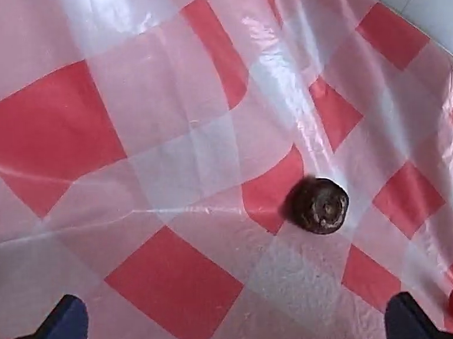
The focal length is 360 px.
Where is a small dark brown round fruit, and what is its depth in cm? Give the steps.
Pixel: (316, 200)
Edge pixels: (310, 232), (324, 178)
Size in the image = sqrt((324 - 310)**2 + (232 - 178)**2) = 56 px
Actual size ~ 4.1 cm
Distance = focal length * actual size / size in the image = 360 * 4.1 / 56 = 26.4 cm
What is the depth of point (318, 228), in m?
0.263
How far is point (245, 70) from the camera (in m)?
0.207
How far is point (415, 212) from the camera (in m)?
0.316
